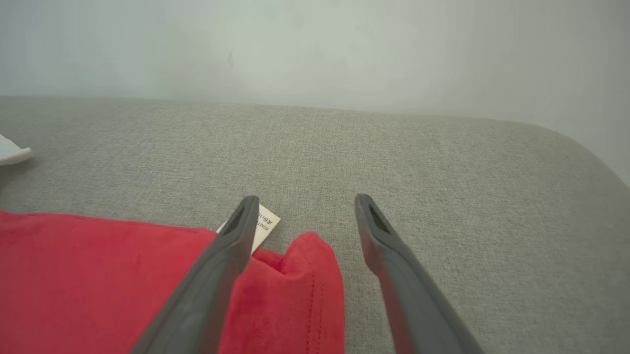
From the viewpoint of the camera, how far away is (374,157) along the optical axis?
0.216 metres

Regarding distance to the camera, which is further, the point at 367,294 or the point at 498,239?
the point at 498,239

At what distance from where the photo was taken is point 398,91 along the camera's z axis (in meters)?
0.398

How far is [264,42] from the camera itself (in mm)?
363

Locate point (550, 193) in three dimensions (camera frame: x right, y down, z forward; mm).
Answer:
(200, -2, 199)

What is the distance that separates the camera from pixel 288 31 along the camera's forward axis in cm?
35.0

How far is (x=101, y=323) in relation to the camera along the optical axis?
0.125m

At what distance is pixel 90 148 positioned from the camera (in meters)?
0.217

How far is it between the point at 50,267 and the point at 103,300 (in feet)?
0.157

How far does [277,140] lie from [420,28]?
278 millimetres

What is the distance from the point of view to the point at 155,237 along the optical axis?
0.517 feet

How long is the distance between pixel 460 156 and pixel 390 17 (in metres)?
0.234

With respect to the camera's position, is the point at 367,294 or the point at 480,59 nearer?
the point at 367,294

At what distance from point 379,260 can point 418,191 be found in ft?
0.411

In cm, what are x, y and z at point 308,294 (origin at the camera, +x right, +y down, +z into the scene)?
(-0.5, 5.5, 13.2)

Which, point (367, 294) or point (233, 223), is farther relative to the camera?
point (367, 294)

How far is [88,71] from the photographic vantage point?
416mm

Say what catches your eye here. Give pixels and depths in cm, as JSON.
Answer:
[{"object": "pale wall", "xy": [315, 48], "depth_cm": 36.4}]
